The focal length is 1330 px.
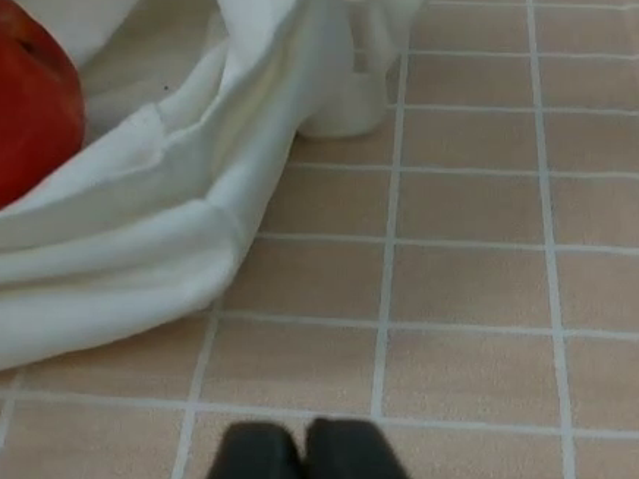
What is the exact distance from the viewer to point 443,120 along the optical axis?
473 millimetres

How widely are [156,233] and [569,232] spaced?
14.9 cm

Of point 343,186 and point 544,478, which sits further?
point 343,186

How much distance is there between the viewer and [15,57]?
1.247 feet

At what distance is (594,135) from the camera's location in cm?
46.5

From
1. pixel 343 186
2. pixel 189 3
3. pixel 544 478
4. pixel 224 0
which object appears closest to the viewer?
pixel 544 478

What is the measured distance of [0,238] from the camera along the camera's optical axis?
32.2cm

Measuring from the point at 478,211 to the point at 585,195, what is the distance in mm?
36

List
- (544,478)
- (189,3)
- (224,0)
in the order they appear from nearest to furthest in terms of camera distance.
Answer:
(544,478)
(224,0)
(189,3)

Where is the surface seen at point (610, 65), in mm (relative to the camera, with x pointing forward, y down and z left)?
(504, -66, -109)

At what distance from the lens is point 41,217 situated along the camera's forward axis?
1.048 feet

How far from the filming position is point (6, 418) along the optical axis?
1.164 ft

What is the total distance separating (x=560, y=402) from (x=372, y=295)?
66 millimetres

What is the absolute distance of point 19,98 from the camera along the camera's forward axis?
1.231 feet

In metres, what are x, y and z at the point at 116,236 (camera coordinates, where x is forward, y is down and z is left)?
(0.331, -0.001, 0.051)

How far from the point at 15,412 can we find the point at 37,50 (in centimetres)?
11.0

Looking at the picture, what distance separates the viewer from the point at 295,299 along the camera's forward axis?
394 millimetres

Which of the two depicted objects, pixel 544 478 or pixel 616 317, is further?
pixel 616 317

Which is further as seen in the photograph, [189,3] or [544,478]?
[189,3]

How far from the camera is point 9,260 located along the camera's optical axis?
32.9 centimetres

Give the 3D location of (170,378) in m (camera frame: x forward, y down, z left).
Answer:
(0.367, 0.038, 0.041)

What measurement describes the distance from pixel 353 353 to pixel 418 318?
0.025 m

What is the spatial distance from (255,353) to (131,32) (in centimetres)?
16.6
